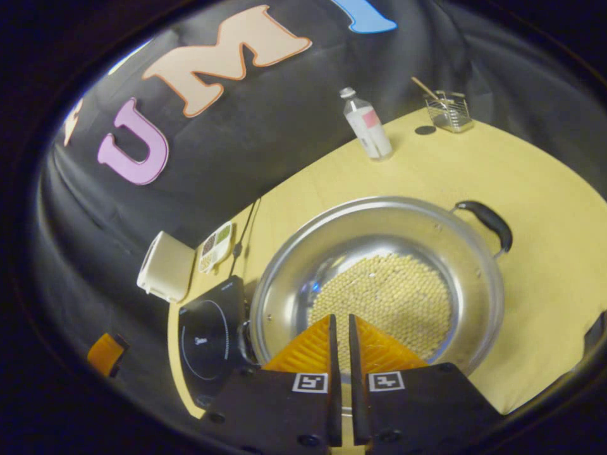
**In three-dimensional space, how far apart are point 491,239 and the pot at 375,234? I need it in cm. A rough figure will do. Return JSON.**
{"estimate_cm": 16}

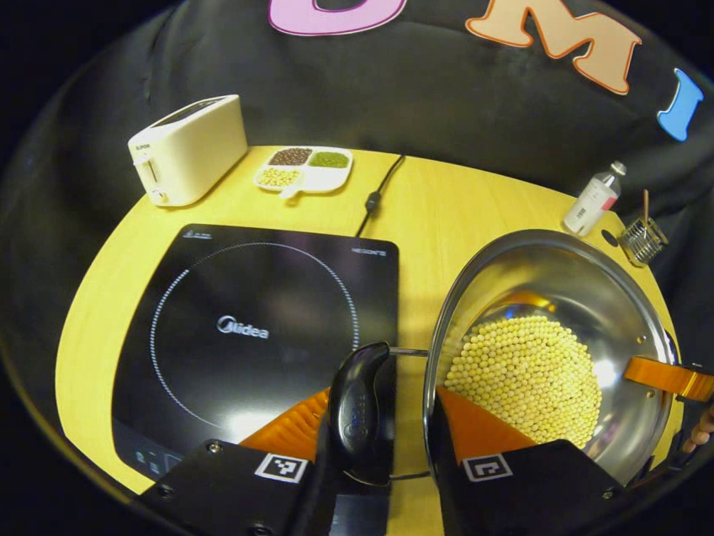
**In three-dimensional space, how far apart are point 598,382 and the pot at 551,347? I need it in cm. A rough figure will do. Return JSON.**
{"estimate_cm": 8}

